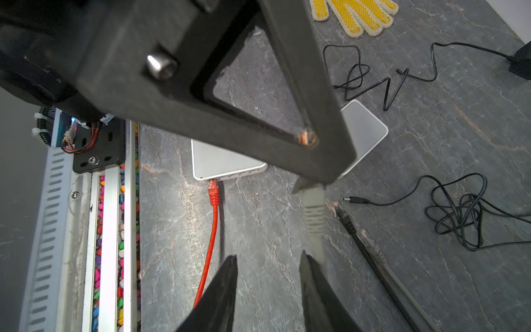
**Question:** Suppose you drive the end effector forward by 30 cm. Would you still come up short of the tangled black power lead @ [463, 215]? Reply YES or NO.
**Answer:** NO

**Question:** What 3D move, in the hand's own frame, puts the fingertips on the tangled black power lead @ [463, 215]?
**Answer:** Shift 0.263 m right, 0.086 m down and 0.126 m forward.

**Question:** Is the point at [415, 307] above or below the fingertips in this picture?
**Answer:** The point at [415, 307] appears below the fingertips in the picture.

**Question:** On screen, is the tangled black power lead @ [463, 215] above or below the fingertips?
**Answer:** The tangled black power lead @ [463, 215] appears above the fingertips in the image.

